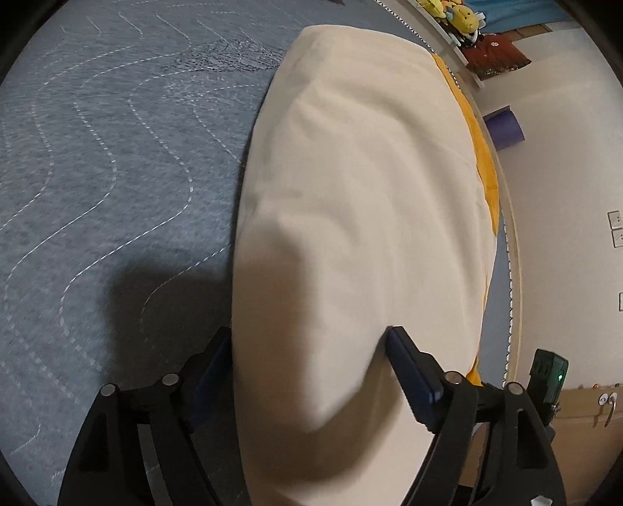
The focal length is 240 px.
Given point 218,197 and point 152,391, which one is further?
point 218,197

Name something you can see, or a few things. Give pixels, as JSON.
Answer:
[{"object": "jacket", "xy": [361, 175]}, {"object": "purple roll", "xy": [504, 127]}]

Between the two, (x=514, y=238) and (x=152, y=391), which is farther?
(x=514, y=238)

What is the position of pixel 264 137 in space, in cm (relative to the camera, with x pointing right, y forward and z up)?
(-2.6, 12.0, 7.2)

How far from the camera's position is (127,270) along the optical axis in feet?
0.294

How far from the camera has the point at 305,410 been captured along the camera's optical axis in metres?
0.090

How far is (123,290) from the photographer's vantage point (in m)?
0.087

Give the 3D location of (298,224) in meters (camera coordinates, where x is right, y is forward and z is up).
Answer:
(-0.005, 0.101, 0.017)

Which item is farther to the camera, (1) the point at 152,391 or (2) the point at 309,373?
(2) the point at 309,373

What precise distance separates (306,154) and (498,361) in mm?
731

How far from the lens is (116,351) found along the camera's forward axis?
80 millimetres

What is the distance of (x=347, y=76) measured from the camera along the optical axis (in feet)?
0.416

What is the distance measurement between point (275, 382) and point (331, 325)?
0.111 ft

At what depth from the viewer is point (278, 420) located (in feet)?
0.290

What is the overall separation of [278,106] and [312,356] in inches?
5.43

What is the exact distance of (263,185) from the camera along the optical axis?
110mm

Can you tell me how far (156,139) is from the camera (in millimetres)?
100

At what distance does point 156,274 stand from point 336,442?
121 millimetres
